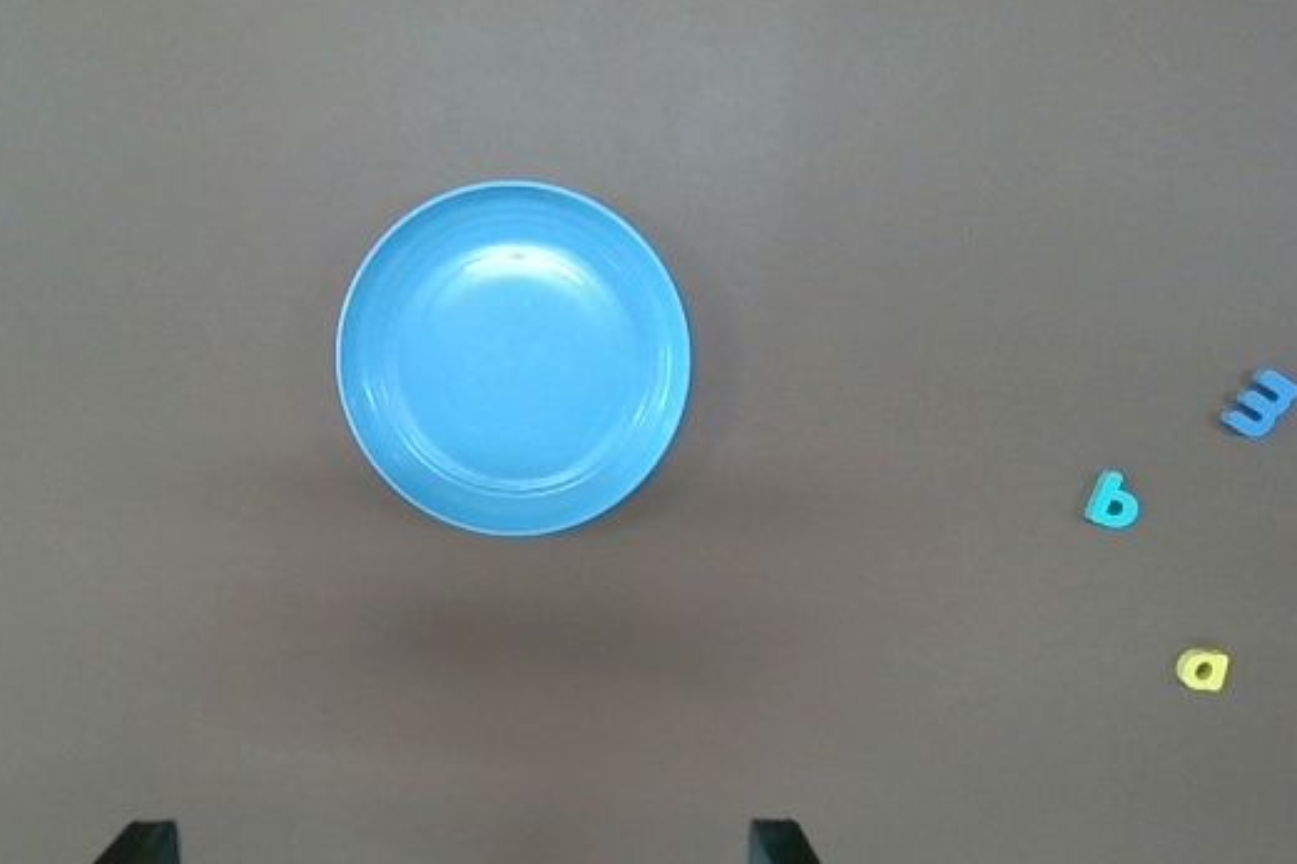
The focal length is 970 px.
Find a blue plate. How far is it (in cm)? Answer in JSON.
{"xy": [511, 329], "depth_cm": 55.1}
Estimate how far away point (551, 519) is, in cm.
55.7
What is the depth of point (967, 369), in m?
0.55
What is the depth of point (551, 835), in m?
0.63
